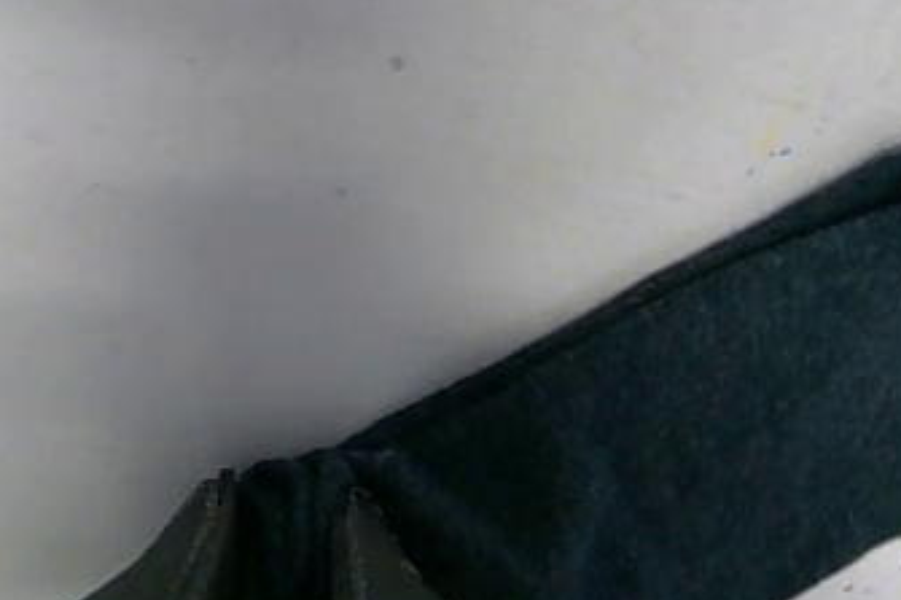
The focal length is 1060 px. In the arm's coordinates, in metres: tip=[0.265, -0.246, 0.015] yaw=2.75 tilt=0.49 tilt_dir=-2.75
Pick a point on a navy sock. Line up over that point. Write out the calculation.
Navy sock: at (767, 418)
Spot straight below the gripper: (290, 508)
Gap right in the picture ≈ 0.084 m
Gap up in the picture ≈ -0.003 m
Picture right, in the arm's axes = (cos(yaw), sin(yaw)) = (cos(2.75), sin(2.75)) = (-0.924, 0.382)
Picture up, in the arm's axes = (-sin(yaw), cos(yaw)) = (-0.382, -0.924)
Move = gap right * picture right + gap up * picture up = 0.084 * (-0.924, 0.382) + (-0.003) * (-0.382, -0.924) = (-0.076, 0.035) m
Goal = tip + move = (0.265, -0.246) + (-0.076, 0.035) = (0.189, -0.211) m
Distance to move = sqrt((-0.076)^2 + 0.035^2) = 0.084 m
Lined up before moving (within 0.02 m)? 0.084 >= 0.02, so no
